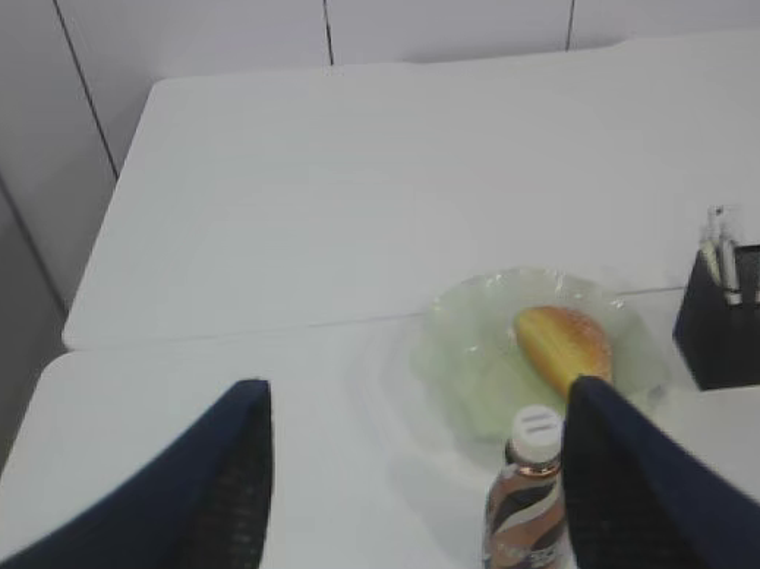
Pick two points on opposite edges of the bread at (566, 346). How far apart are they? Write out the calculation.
True span ≈ 7.1 cm
Edges: (529, 360), (603, 333)
Span in the image = sqrt((603 - 529)^2 + (360 - 333)^2) = 79 px
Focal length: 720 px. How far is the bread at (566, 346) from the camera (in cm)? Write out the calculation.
Distance = focal length * true span / span in the image = 720 * 7.1 / 79 = 64.7 cm
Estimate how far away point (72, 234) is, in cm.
138.4
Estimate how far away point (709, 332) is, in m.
0.632
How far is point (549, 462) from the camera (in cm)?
44.1
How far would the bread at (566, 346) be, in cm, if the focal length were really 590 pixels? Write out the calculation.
Distance = focal length * true span / span in the image = 590 * 7.1 / 79 = 53.0 cm
